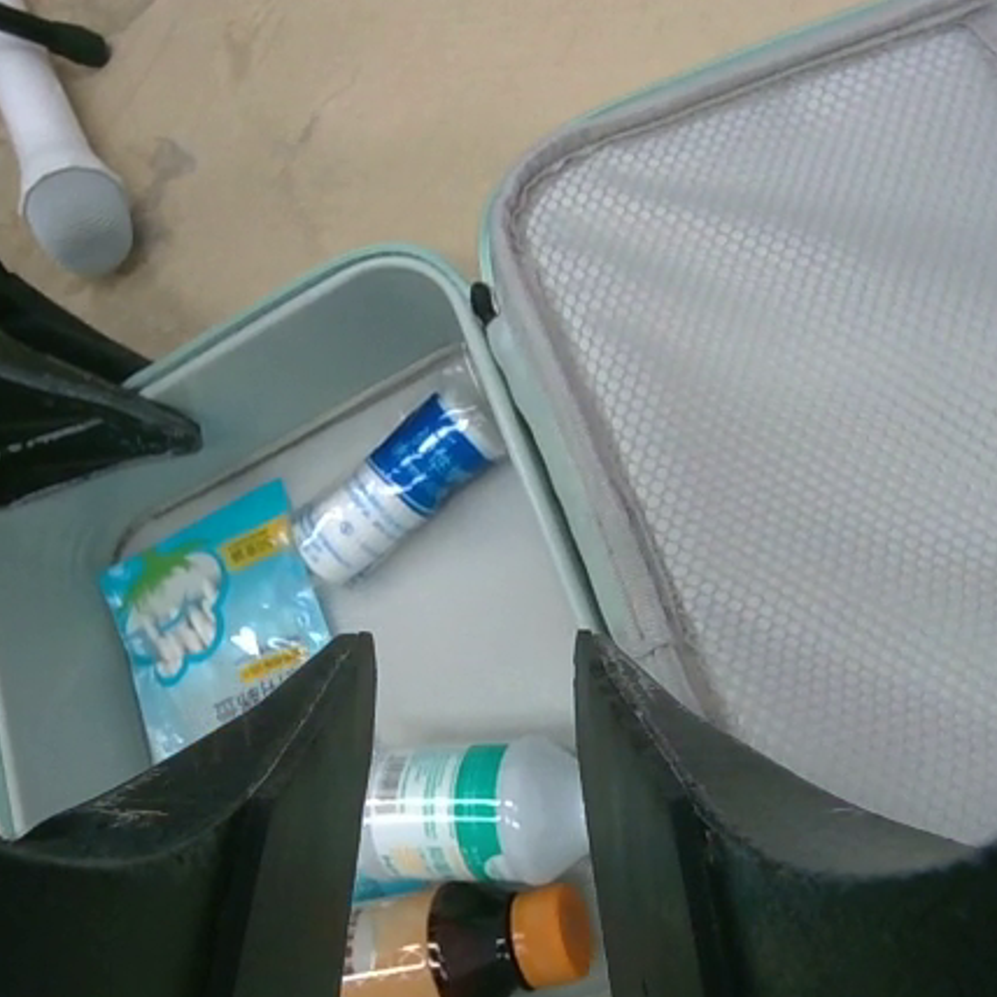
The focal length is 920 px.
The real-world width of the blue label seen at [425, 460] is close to 3cm.
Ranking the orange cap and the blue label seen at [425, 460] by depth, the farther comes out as the blue label.
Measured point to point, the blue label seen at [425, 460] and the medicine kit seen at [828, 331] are 14cm apart.
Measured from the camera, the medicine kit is 23cm away.
